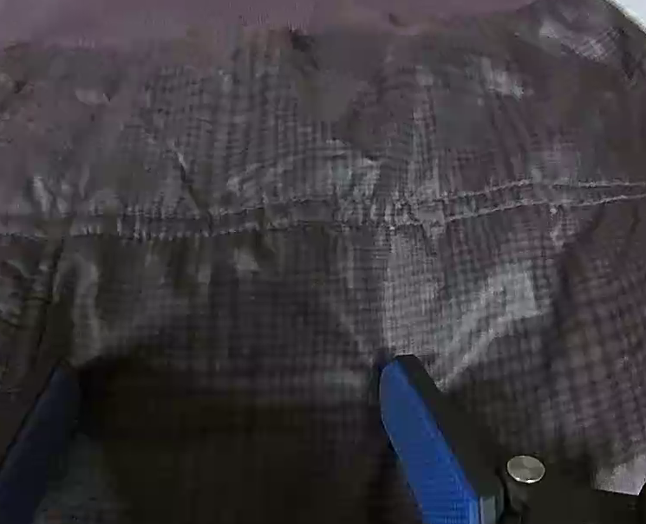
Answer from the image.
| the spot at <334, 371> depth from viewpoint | 5 inches |
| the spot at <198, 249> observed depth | 5 inches |
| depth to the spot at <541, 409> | 4 inches |
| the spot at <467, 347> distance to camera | 5 inches |
